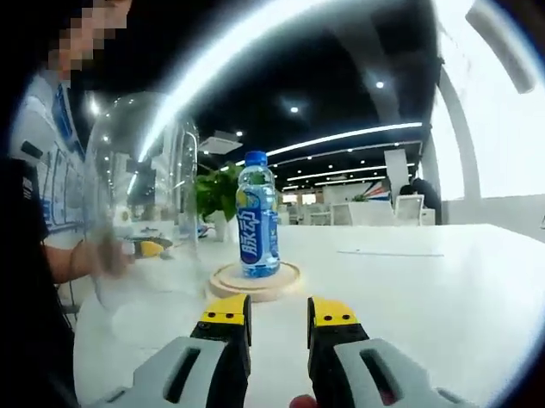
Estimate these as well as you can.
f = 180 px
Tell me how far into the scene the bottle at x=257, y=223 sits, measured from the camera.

Close to 277mm.

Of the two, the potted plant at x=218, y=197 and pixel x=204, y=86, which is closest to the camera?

It's the potted plant at x=218, y=197.

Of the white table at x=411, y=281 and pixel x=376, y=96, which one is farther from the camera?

Pixel x=376, y=96.

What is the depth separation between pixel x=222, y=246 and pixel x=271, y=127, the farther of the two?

It's 3063mm deeper.

